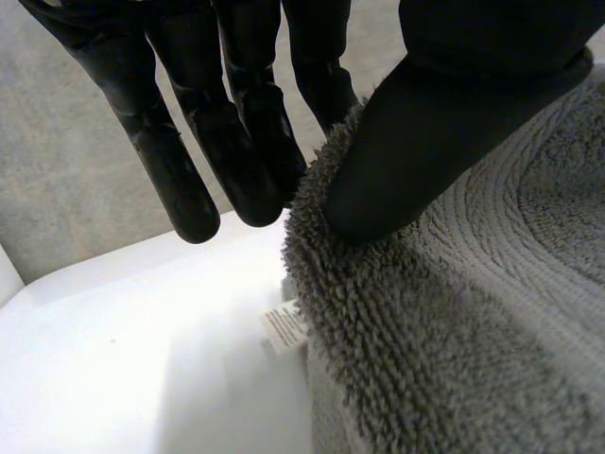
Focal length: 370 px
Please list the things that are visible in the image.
Black robotic fingers, grey towel, label, white surface
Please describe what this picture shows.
A black robotic hand is positioned at a grey, textured towel with a small white label, above a smooth white surface with a grey-brown background behind it.
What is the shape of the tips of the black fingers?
The fingertips are rounded.
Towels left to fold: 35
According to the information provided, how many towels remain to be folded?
35 towels
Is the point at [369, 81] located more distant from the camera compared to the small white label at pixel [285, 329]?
yep
